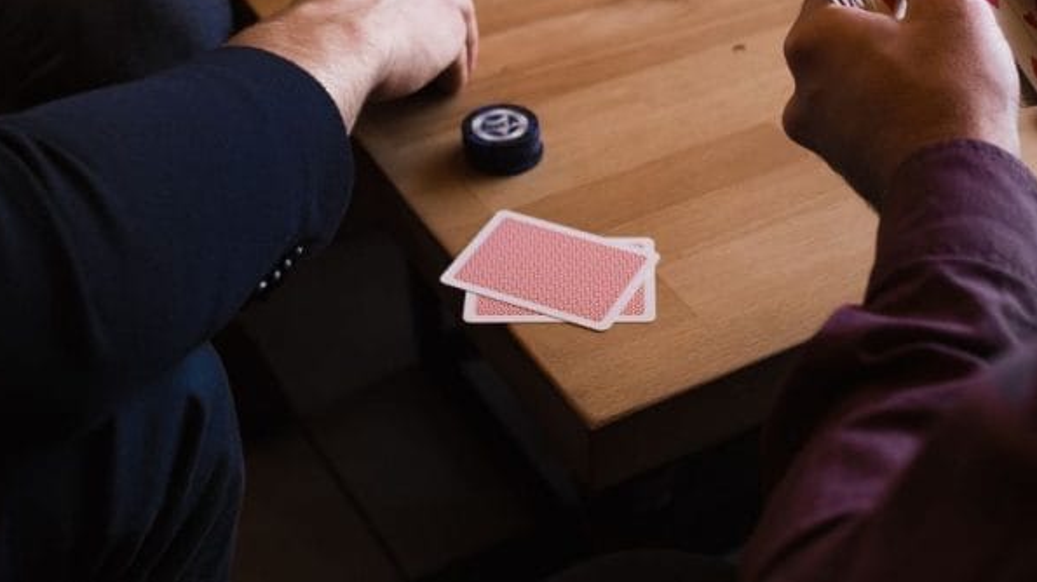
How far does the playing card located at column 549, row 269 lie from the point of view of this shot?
118.7 centimetres

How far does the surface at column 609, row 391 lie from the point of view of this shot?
111.5 centimetres

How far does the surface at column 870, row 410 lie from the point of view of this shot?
94.4 centimetres

